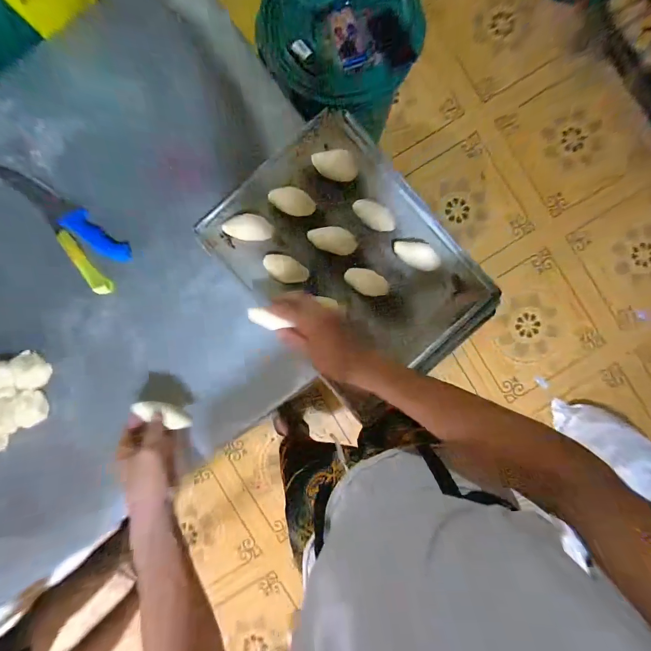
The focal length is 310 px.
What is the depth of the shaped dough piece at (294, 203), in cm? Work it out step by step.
Edges: (270, 190), (314, 212)
Actual span ≈ 8.5 cm
Span in the image = √((314 - 270)² + (212 - 190)²) = 49 px
Distance from the camera = focal length · actual span / span in the image = 310 · 8.5 / 49 = 53.8 cm
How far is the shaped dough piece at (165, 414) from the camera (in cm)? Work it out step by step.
Edges: (131, 405), (192, 424)
Actual span ≈ 9.9 cm
Span in the image = √((192 - 131)² + (424 - 405)²) = 64 px
Distance from the camera = focal length · actual span / span in the image = 310 · 9.9 / 64 = 48.0 cm
